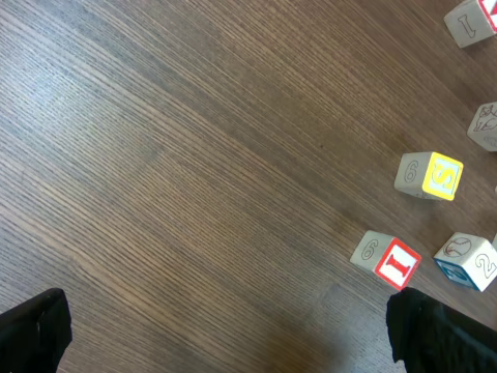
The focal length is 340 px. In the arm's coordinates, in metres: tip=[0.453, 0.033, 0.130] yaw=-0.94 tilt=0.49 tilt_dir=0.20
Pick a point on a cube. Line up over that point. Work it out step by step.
Cube: at (469, 262)
Where the gripper would land: (188, 232)
Gap right in the image ≈ 0.209 m
Gap up in the image ≈ -0.023 m
Image right, in the arm's axes = (cos(yaw), sin(yaw)) = (cos(-0.94), sin(-0.94)) = (0.590, -0.808)
Image up, in the arm's axes = (-sin(yaw), cos(yaw)) = (0.808, 0.590)
Move = gap right · image right + gap up · image up = 0.209 · (0.590, -0.808) + (-0.023) · (0.808, 0.590) = (0.105, -0.182) m
New position = tip + move = (0.453, 0.033) + (0.105, -0.182) = (0.558, -0.149) m
Length of the move = √(0.105² + (-0.182)²) = 0.210 m
Lined up already (within 0.02 m)? 0.210 ≥ 0.02, so no
